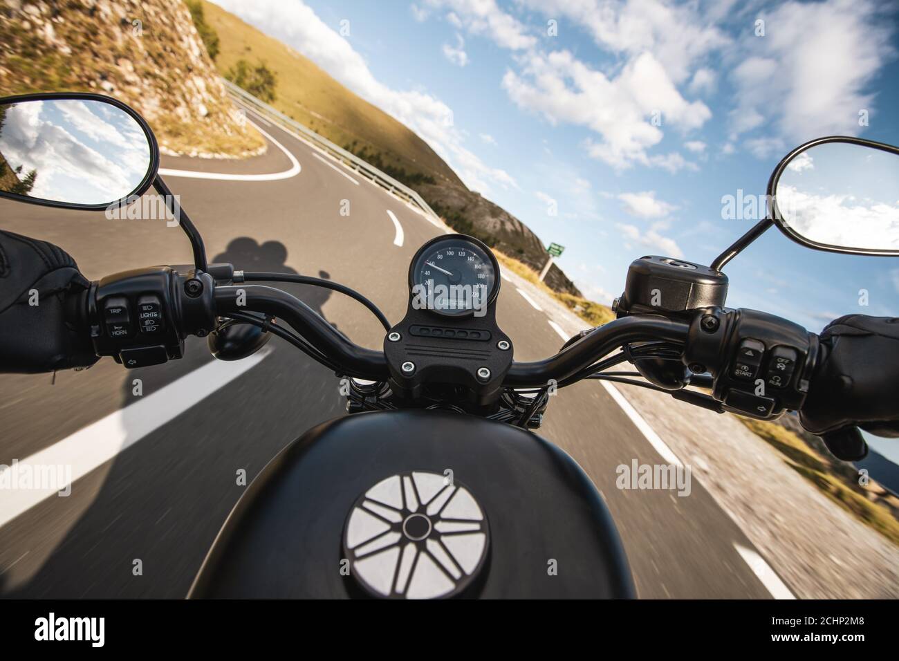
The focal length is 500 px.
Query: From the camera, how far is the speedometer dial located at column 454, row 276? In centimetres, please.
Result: 57cm
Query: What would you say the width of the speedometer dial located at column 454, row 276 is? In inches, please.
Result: 4in
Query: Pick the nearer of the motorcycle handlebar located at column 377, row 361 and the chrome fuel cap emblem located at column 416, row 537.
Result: The chrome fuel cap emblem
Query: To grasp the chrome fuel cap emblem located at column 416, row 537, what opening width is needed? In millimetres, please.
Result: 93mm
